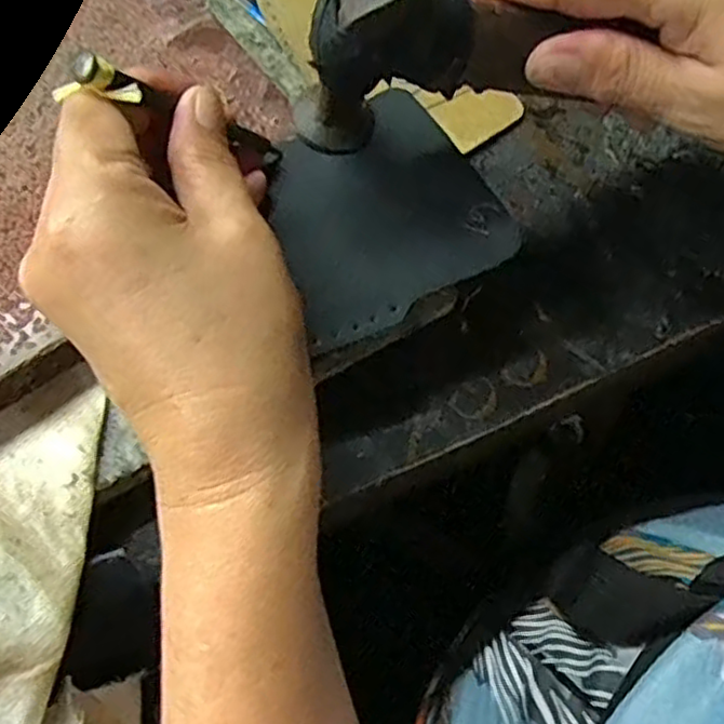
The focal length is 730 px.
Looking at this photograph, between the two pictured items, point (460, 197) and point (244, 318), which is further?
point (460, 197)

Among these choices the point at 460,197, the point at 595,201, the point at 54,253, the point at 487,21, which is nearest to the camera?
the point at 54,253

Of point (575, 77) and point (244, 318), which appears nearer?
point (244, 318)

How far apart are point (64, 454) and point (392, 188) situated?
149 millimetres

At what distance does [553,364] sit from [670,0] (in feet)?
0.437

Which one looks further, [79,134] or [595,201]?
[595,201]

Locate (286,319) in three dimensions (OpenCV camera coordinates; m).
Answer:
(-0.021, -0.012, 0.200)

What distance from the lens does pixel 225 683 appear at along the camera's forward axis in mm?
188

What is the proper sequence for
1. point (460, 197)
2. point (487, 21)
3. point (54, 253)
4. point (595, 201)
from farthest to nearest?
1. point (595, 201)
2. point (460, 197)
3. point (487, 21)
4. point (54, 253)

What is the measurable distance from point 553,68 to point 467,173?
0.052 m

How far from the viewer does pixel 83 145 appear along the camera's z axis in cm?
18.9

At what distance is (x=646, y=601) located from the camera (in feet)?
0.951

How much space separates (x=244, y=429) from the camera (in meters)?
0.189

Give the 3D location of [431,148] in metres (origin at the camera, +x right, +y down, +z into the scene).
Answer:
(0.026, -0.080, 0.275)

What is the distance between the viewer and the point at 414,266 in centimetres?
26.3

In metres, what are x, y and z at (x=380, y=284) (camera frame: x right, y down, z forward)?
(0.007, -0.028, 0.261)

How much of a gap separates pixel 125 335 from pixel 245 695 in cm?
9.7

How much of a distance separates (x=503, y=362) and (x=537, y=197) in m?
0.082

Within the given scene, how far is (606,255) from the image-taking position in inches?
12.30

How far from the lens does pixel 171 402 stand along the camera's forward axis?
18.9 cm

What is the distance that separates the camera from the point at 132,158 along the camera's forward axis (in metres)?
0.196

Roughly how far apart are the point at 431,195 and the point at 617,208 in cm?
10.0

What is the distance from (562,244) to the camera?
0.313m
